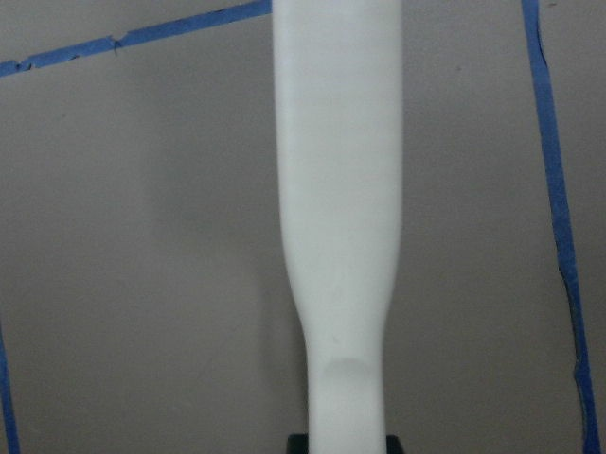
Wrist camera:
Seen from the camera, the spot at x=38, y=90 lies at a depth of 0.314 m.
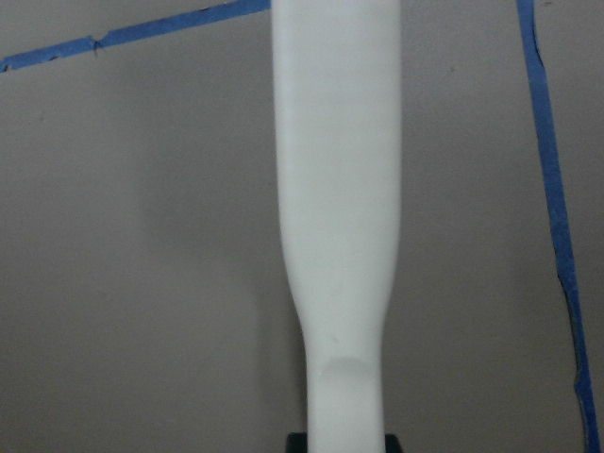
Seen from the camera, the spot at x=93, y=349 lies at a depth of 0.298 m.
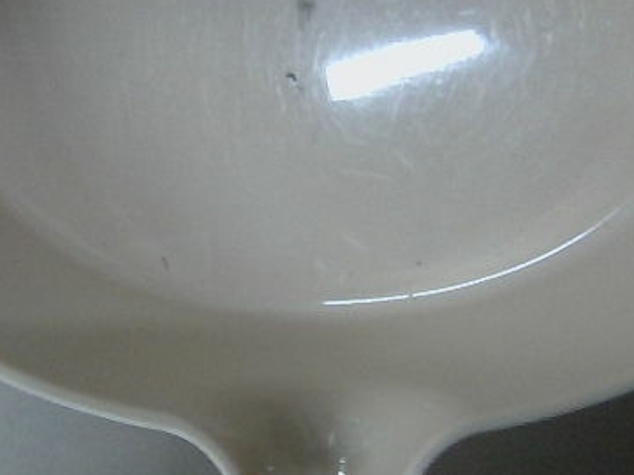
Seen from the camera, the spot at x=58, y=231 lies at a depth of 0.188 m.
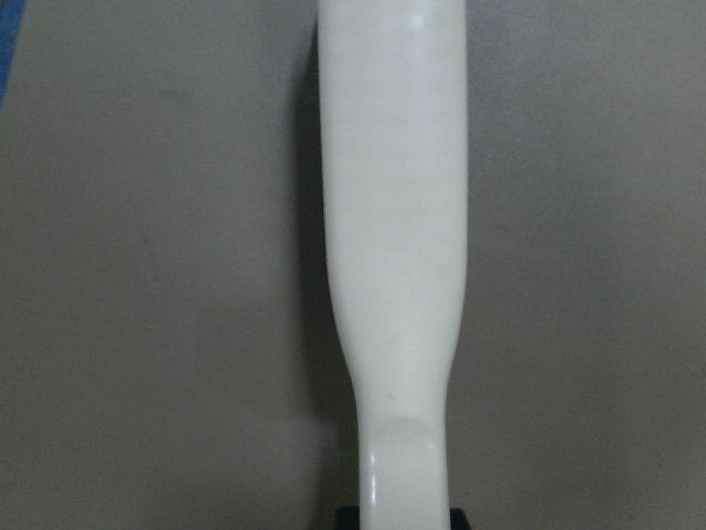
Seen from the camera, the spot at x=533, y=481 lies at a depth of 0.203 m.
